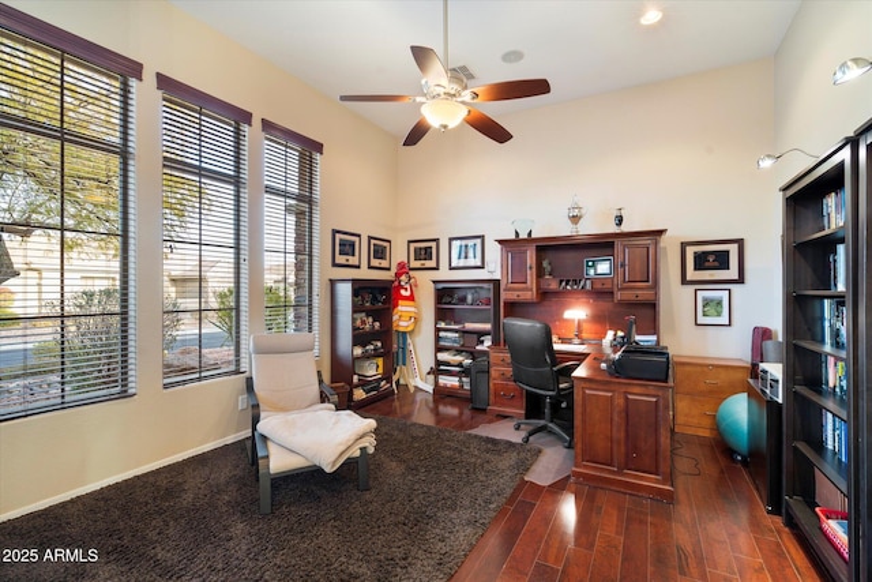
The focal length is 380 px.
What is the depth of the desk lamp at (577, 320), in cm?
442.2
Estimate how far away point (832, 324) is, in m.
2.096
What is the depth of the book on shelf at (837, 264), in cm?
211.1
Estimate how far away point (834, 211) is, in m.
2.023
